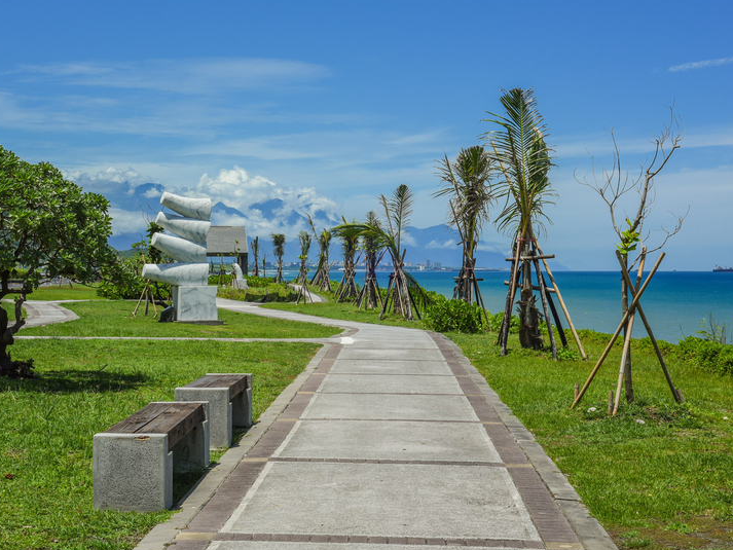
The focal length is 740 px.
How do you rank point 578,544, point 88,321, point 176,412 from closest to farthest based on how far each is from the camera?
point 578,544 < point 176,412 < point 88,321

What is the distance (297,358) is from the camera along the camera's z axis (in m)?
15.3

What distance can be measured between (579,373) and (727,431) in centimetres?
456

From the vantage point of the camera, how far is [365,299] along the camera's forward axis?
1414 inches

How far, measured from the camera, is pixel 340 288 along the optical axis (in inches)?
1765

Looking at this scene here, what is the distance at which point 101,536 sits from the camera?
516 cm

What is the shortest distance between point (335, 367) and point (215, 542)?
8804 millimetres

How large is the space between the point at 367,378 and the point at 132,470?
7.01 meters

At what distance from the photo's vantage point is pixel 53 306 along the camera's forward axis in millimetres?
30230

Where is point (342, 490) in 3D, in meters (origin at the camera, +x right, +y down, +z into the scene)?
(-0.19, 1.78, 6.15)

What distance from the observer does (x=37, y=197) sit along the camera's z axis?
10554 millimetres

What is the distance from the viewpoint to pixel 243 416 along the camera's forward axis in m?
8.64

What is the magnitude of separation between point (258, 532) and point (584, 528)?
233 cm

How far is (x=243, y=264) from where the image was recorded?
235 ft

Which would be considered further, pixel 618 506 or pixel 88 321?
pixel 88 321

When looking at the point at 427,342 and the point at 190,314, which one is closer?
the point at 427,342

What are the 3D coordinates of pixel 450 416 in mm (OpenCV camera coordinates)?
(1057, 1777, 9312)

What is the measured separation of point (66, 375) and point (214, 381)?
480 cm

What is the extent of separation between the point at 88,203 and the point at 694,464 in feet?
29.3

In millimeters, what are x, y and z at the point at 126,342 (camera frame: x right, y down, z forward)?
(-5477, 1550, 16972)

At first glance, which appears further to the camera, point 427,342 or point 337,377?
point 427,342

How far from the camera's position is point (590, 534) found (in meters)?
5.27

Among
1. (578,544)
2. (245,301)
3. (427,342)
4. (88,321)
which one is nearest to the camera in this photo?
(578,544)
